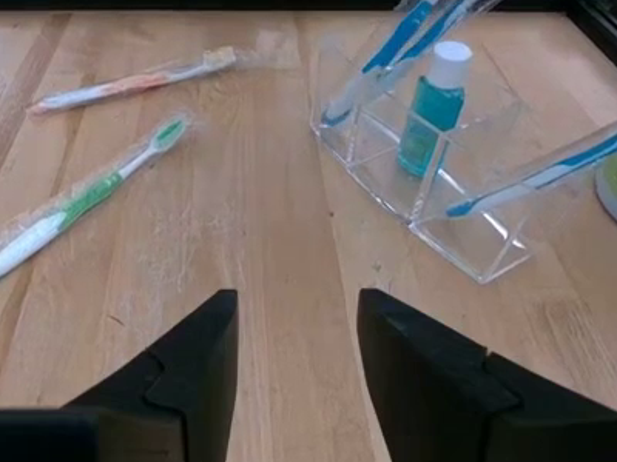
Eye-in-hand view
Prompt: Could you estimate how far the spot at (599, 270) is from the camera?
[A] 0.500 meters
[B] 0.331 meters
Response: [B] 0.331 meters

Prompt: I need to know if the spot at (201, 45) is closer than 0.9 meters to the camera.
[A] Yes
[B] No
Response: [A] Yes

Prompt: Can you tell how much farther the camera is from the spot at (193, 60) than from the spot at (602, 273)?
[A] 0.122 meters
[B] 0.244 meters
[C] 0.031 meters
[D] 0.061 meters
Response: [A] 0.122 meters

Prompt: The spot at (165, 304) and the spot at (452, 119): which is further from the camera?
[A] the spot at (165, 304)
[B] the spot at (452, 119)
Response: [B] the spot at (452, 119)

